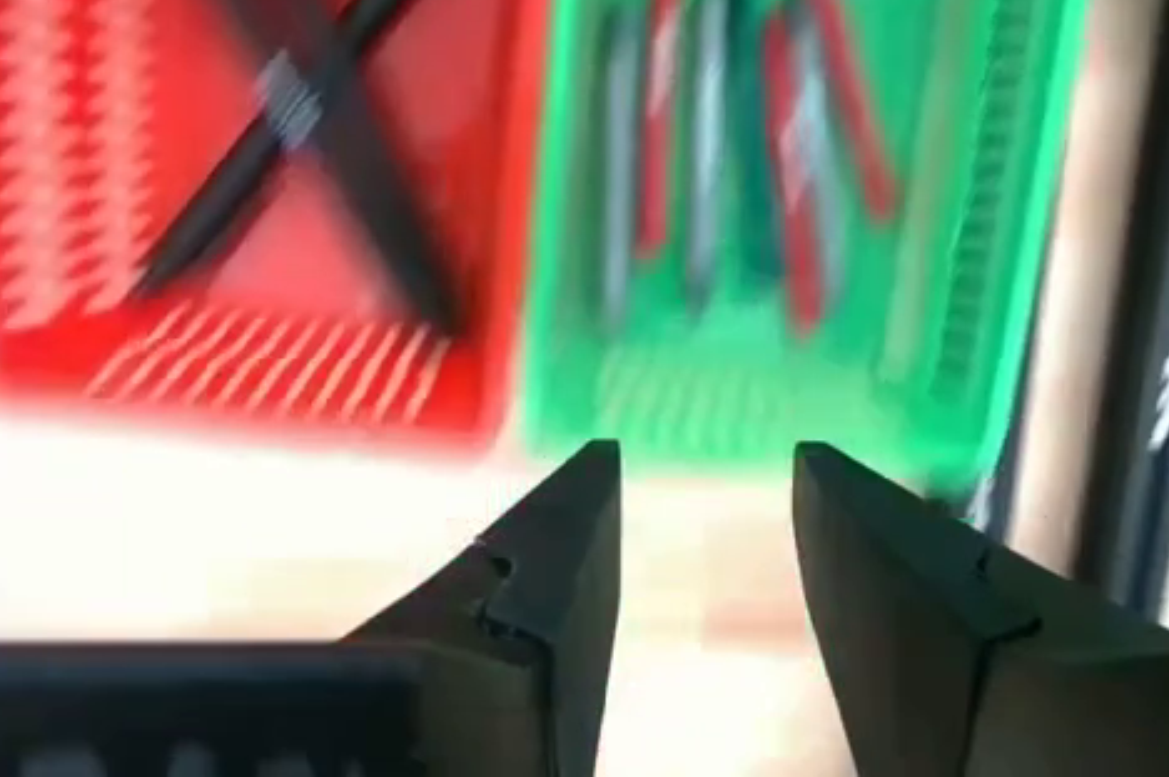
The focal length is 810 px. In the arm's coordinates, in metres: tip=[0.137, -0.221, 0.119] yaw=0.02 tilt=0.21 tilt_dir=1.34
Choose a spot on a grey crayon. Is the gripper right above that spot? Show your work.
Grey crayon: at (709, 70)
Where the gripper would land: (652, 329)
Gap right in the picture ≈ 0.014 m
Gap up in the picture ≈ 0.073 m
Picture right, in the arm's axes = (cos(yaw), sin(yaw)) = (cos(0.02), sin(0.02)) = (1.000, 0.020)
Picture up, in the arm's axes = (-sin(yaw), cos(yaw)) = (-0.020, 1.000)
Move = gap right * picture right + gap up * picture up = 0.014 * (1.000, 0.020) + 0.073 * (-0.020, 1.000) = (0.013, 0.073) m
New position = tip + move = (0.137, -0.221) + (0.013, 0.073) = (0.150, -0.148) m
Distance to move = sqrt(0.013^2 + 0.073^2) = 0.074 m
Lined up (within 0.02 m)? 0.074 >= 0.02, so no
